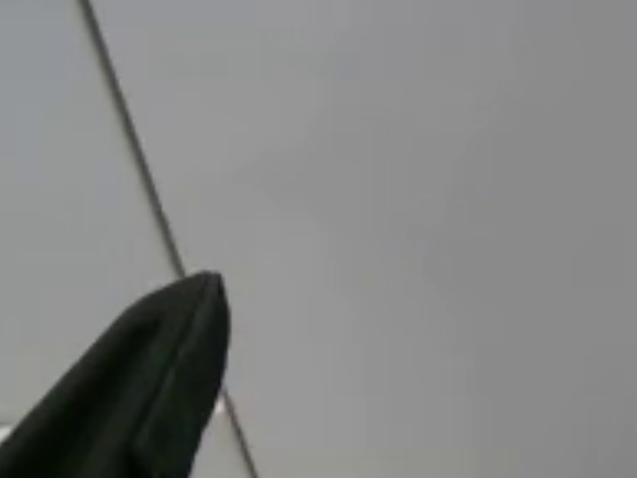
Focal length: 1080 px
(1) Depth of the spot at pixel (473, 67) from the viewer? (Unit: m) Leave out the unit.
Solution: 0.270
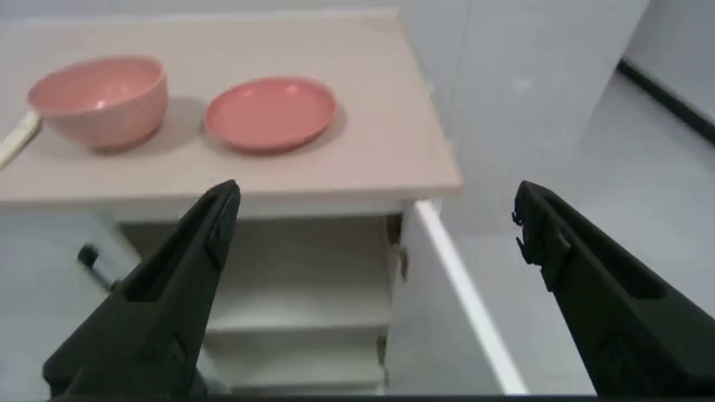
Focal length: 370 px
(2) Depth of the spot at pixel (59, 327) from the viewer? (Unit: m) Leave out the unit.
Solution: 0.633
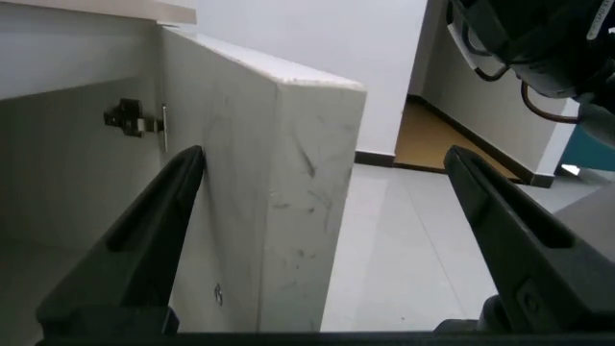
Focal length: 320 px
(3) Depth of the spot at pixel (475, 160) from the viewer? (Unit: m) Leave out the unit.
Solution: 0.115
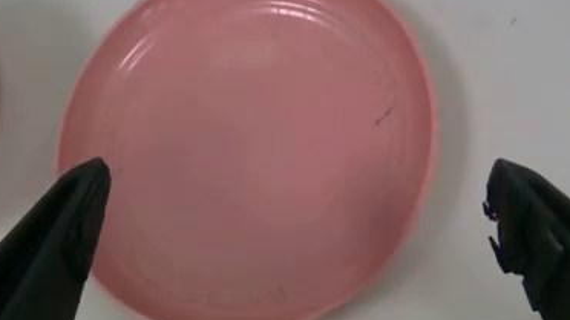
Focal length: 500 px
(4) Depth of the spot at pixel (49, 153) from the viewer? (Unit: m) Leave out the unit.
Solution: 0.250
